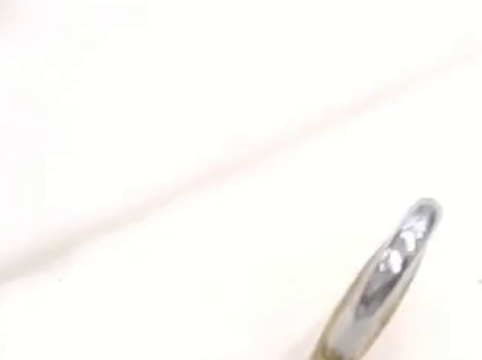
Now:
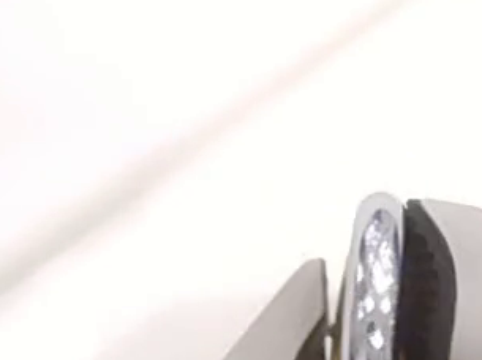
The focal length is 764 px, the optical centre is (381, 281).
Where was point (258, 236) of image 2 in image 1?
[287, 227]
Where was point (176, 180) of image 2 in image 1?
[232, 179]
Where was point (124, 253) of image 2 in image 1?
[188, 223]
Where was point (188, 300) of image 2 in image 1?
[231, 264]
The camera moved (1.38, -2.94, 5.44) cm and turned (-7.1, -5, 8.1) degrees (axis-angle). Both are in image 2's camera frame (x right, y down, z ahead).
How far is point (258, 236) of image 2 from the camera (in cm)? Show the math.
Same point in image 1: (287, 227)
Lens distortion: small
Corrected for the turn = (287, 227) rotated by (7.1, 5, -8.1) degrees = (340, 141)
Disparity in y = 141 - 236 = -95 px
Pixels from centre = 141 - 281 = -140 px
Depth = (focal length * move down - pixels from centre * move ahead) / disparity = (764 * (-2.94) - (-140) * 5.44) / (-95) = (-2246.16 - (-761.6)) / (-95) = -1484.56 / (-95) = 15.6 cm
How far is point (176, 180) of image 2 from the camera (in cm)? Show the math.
Same point in image 1: (232, 179)
Lens distortion: small
Corrected for the turn = (232, 179) rotated by (7.1, 5, -8.1) degrees = (278, 101)
Disparity in x = 278 - 176 = 102 px
Pixels from centre = 278 - 381 = -103 px
Depth = (focal length * move right - pixels from centre * move ahead) / disparity = (764 * 1.38 - (-103) * 5.44) / 102 = (1054.32 - (-560.32)) / 102 = 1614.64 / 102 = 15.8 cm
